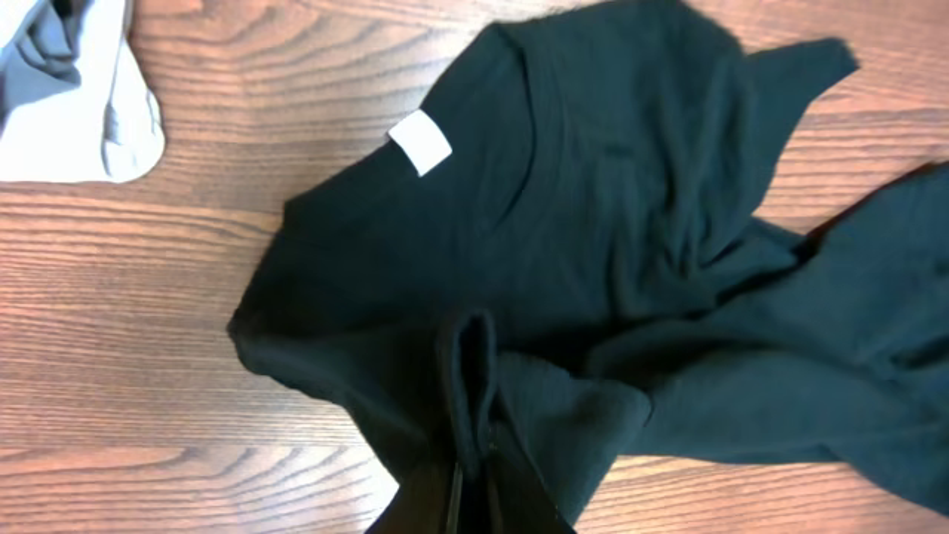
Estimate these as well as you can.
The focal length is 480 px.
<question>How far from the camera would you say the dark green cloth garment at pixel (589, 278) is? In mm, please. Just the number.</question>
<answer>340</answer>
